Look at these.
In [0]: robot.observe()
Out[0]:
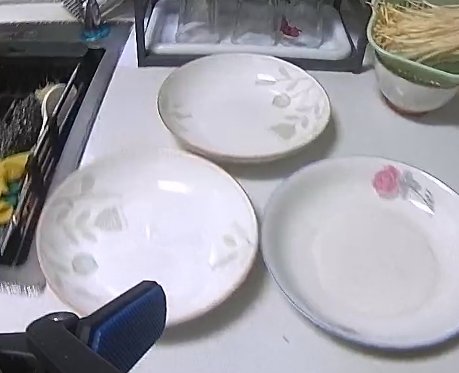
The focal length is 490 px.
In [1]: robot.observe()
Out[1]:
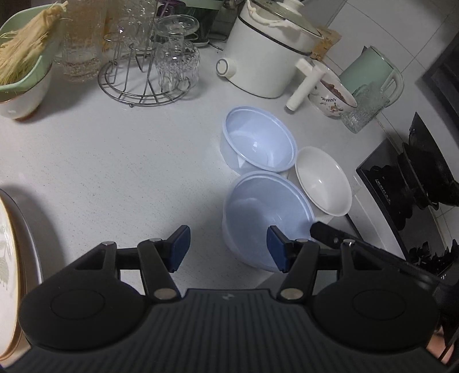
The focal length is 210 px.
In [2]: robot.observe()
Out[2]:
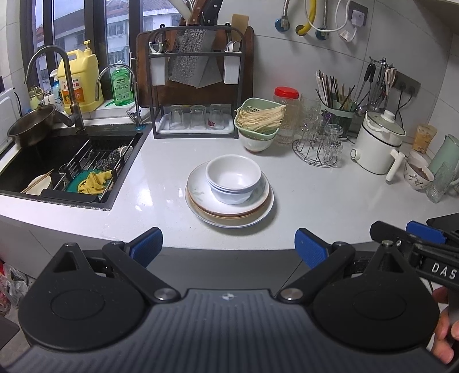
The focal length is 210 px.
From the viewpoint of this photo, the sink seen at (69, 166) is 614 mm away.
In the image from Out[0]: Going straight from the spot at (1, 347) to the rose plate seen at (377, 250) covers 383 mm.
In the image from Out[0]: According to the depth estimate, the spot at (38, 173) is 526 mm from the camera.
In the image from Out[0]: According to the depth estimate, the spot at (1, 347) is 90 mm from the camera.
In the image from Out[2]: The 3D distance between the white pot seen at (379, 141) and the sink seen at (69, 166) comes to 1077 mm.
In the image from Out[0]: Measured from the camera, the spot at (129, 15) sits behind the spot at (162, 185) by 253 mm.
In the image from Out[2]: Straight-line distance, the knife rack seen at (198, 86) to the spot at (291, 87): 381 mm.
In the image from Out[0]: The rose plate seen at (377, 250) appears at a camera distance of 428 mm.
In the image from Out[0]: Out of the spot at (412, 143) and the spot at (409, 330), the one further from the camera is the spot at (412, 143).
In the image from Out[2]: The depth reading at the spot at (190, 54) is 539 mm.
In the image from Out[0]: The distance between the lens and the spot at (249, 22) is 654 mm.
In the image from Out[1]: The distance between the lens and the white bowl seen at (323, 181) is 348 mm.
